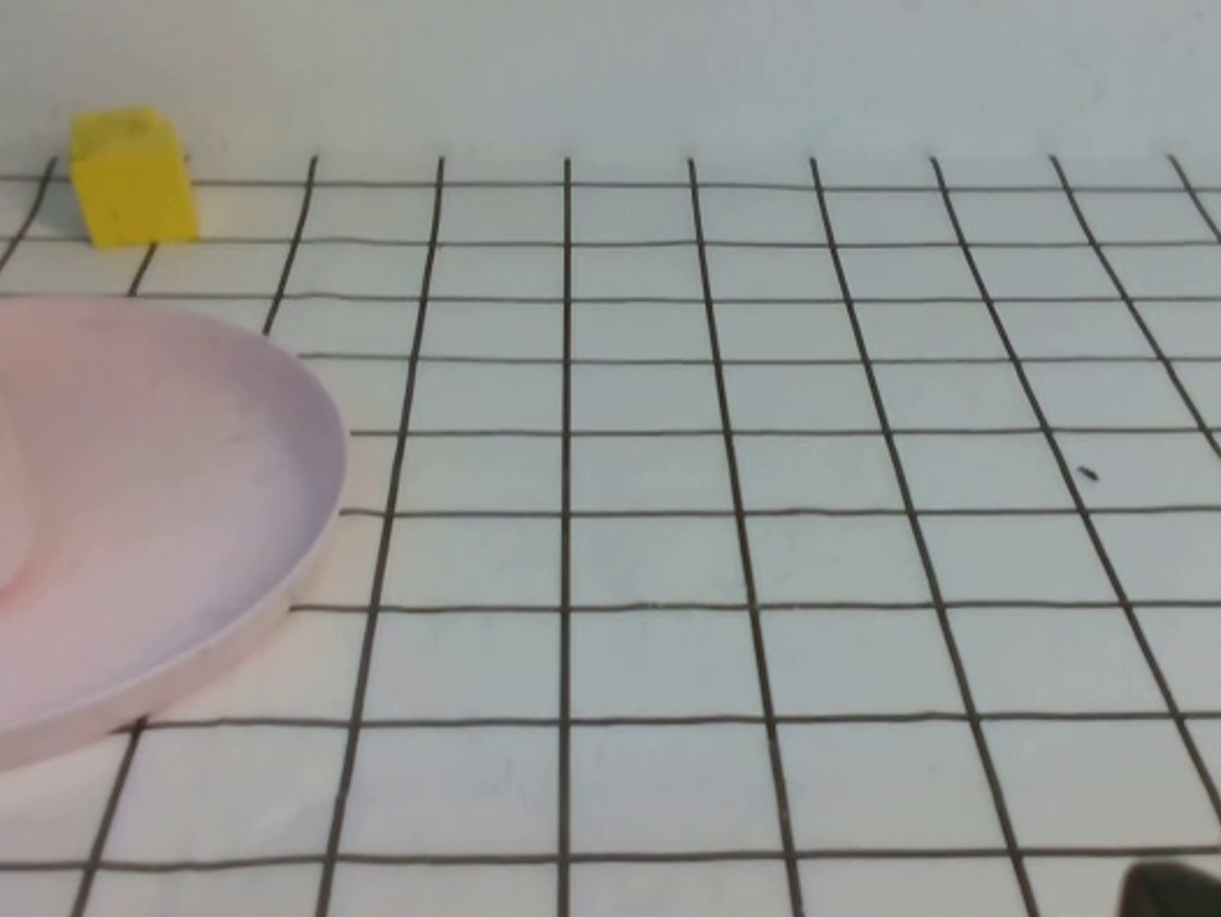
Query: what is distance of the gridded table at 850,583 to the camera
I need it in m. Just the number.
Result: 0.407
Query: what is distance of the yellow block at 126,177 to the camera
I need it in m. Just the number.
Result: 0.513
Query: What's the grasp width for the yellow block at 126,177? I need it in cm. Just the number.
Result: 4.0
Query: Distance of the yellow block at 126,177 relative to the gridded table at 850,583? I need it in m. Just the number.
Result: 0.307
